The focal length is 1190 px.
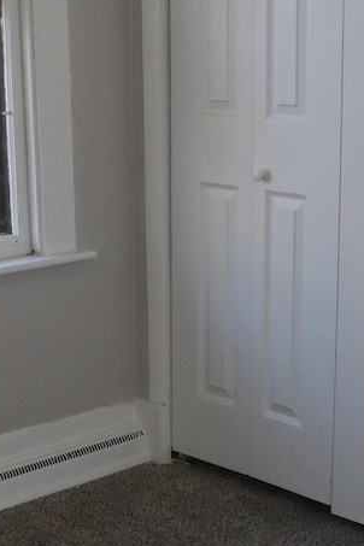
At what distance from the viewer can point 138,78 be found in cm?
339

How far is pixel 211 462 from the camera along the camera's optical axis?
3.45 meters

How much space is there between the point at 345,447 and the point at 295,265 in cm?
49

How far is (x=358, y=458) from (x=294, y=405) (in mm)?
241

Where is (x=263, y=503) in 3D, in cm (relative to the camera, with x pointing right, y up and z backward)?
(22, -63, -324)

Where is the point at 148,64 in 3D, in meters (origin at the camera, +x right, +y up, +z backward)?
(-0.09, 0.58, -3.34)

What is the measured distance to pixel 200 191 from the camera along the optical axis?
3.33 m

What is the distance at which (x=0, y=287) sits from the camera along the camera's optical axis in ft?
10.5

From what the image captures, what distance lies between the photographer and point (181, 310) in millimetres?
3457

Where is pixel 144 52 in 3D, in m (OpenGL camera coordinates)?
(-0.11, 0.62, -3.35)

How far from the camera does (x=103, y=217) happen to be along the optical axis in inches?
134

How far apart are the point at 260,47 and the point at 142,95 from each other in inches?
17.4

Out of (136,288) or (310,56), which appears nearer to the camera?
(310,56)

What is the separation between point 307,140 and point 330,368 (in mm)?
589

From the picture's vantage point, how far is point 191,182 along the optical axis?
335 centimetres

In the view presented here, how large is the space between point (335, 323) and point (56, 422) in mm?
876

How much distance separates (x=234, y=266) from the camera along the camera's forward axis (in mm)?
3287

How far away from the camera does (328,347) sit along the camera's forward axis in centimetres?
308

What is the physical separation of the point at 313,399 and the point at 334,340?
7.2 inches
